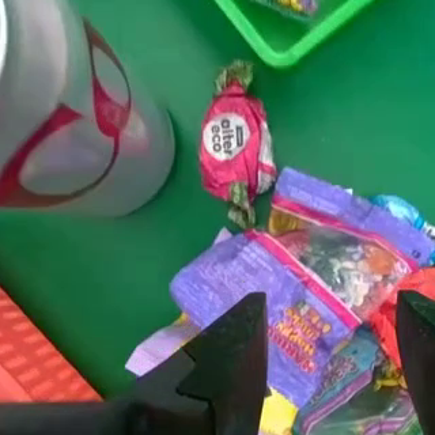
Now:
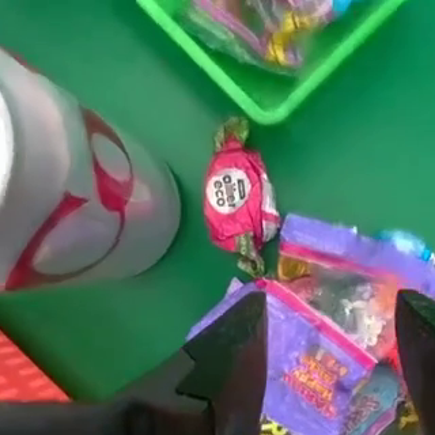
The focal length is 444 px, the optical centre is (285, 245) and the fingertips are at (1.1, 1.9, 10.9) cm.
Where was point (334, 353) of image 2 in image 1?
[319, 310]
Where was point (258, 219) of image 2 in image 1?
[254, 169]
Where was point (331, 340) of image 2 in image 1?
[317, 297]
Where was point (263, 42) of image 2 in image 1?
out of view
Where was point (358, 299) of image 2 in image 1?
[347, 260]
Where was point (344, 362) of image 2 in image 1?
[328, 319]
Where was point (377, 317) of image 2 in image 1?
[365, 278]
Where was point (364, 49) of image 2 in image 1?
[382, 1]
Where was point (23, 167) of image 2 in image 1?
[16, 67]
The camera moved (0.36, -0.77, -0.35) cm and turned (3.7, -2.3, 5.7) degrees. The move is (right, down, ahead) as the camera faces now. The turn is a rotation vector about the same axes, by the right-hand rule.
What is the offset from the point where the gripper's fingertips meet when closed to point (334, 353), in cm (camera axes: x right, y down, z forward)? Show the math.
Same point in image 1: (319, 310)
Lens distortion: small
Without the rotation = (319, 310) rotated by (-3.7, 2.3, -5.7) degrees = (345, 335)
Disparity in y = 335 - 353 = -18 px
Pixels from centre = 335 - 245 = 90 px
Depth = (focal length · move down - pixels from centre · move ahead) / disparity = (444 · (-0.77) - 90 · (-0.35)) / (-18) = (-341.88 - (-31.5)) / (-18) = -310.38 / (-18) = 17.2 cm
Right of the camera = (x - centre x) · depth / focal length = (334 - 285) · 17.2 / 444 = 1.9 cm
Down from the camera = (y - centre y) · depth / focal length = (353 - 245) · 17.2 / 444 = 4.2 cm
Offset = (right, down, depth) - fingertips = (1.9, 4.2, 17.2) - (1.1, 1.9, 10.9) = (0.8, 2.3, 6.3) cm
Would closing now pinch that exact spot? no
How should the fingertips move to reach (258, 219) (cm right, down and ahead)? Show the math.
Same point in image 1: (254, 169)
Lens distortion: small
Without the rotation = (254, 169) rotated by (-3.7, 2.3, -5.7) degrees = (266, 201)
Disparity in y = 201 - 219 = -18 px
Pixels from centre = 201 - 245 = -44 px
Depth = (focal length · move down - pixels from centre · move ahead) / disparity = (444 · (-0.77) - (-44) · (-0.35)) / (-18) = (-341.88 - 15.4) / (-18) = -357.28 / (-18) = 19.8 cm
Right of the camera = (x - centre x) · depth / focal length = (258 - 285) · 19.8 / 444 = -1.2 cm
Down from the camera = (y - centre y) · depth / focal length = (219 - 245) · 19.8 / 444 = -1.2 cm
Offset = (right, down, depth) - fingertips = (-1.2, -1.2, 19.8) - (1.1, 1.9, 10.9) = (-2.3, -3.1, 8.9) cm
Would closing now pinch that exact spot? no
